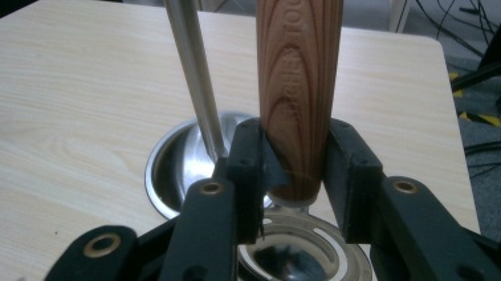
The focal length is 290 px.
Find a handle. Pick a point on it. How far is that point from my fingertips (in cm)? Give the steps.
Where the fingertips would meet: pixel (288, 138), depth: about 11.2 cm
Handle: pixel (301, 76), depth: about 8.3 cm
Forward = object depth - fingertip depth = 8.3 - 11.2 = -2.9 cm
Right of the fingertips: about 0.1 cm
Down from the fingertips: about -2.0 cm
Total distance = sqrt(forward^2 + right^2 + down^2) = sqrt((-2.9)^2 + 0.1^2 + (-2.0)^2) = 3.5 cm
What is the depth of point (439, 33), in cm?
174.9
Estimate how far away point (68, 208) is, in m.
0.27
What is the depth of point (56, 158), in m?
0.31
